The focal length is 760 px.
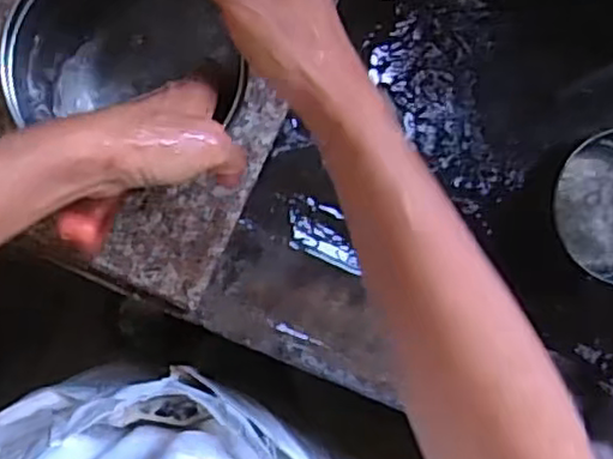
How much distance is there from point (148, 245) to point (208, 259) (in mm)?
42

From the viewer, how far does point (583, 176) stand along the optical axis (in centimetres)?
77.2

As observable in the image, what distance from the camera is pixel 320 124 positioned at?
0.376 m

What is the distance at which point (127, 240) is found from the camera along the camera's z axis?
50.9cm

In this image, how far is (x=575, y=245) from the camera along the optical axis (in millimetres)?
787

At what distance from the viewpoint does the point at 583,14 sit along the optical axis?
0.772 metres

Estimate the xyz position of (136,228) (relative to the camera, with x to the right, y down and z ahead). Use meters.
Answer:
(-0.118, -0.002, 0.509)

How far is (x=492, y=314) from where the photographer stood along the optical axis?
1.112 feet

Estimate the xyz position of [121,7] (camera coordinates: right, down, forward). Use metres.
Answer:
(-0.113, -0.135, 0.442)

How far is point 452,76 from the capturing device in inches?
31.88

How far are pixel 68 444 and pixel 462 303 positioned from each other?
233 millimetres

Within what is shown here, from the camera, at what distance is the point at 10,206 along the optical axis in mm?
317

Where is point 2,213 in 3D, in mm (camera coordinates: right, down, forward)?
(-132, -7, 317)

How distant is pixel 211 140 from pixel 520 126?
52.6 centimetres

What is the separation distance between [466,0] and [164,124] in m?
0.538

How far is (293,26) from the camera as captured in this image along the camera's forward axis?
14.36 inches
